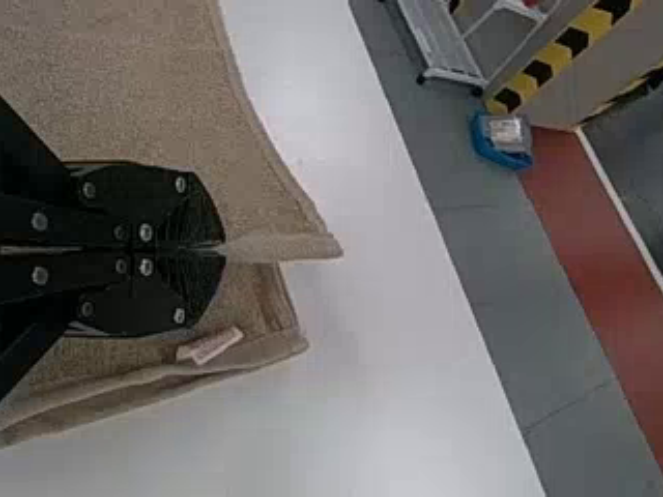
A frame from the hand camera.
1. How far back from the lens is the spot at (460, 203)?
Options: 177 cm | 458 cm | 110 cm | 285 cm
177 cm
2. camera distance: the spot at (262, 164) less than the spot at (378, 42)?
Options: No | Yes
Yes
3. what depth is the spot at (110, 133) at
Options: 18 cm | 29 cm | 11 cm
29 cm
